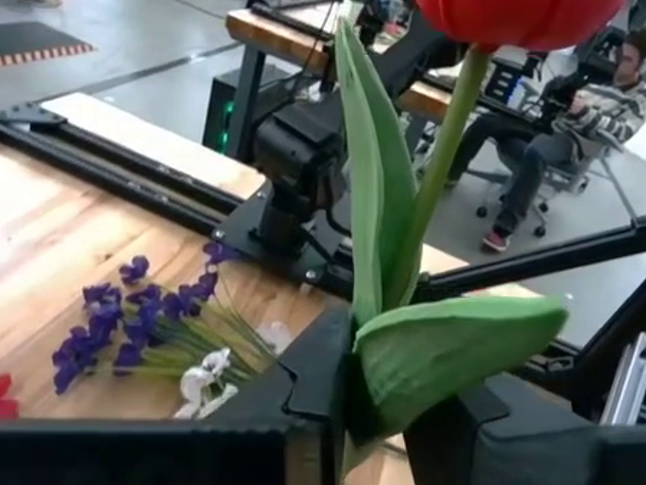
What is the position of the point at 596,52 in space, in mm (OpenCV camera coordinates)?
(741, -515, 1242)

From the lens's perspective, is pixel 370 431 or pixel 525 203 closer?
pixel 370 431

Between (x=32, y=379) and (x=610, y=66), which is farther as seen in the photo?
(x=610, y=66)

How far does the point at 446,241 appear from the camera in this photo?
2436mm

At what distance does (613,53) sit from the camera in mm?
1227

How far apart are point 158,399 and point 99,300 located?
11.0 centimetres

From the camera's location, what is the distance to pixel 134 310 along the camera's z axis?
1.264 ft

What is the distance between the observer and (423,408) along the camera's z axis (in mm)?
76

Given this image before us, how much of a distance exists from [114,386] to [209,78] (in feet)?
11.007

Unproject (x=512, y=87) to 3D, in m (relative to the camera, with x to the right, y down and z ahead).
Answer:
(0.960, -0.785, 2.334)

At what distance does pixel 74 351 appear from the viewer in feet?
1.143

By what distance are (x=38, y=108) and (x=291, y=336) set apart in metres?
0.462

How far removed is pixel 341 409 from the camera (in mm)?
76

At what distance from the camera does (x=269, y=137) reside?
0.457 m

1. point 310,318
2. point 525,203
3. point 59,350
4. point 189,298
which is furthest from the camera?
point 525,203

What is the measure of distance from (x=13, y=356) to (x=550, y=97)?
1.577 m

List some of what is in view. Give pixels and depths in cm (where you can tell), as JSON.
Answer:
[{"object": "person", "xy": [576, 115]}, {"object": "leaves", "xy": [446, 351], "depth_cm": 6.8}]

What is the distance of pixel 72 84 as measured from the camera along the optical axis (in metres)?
2.711
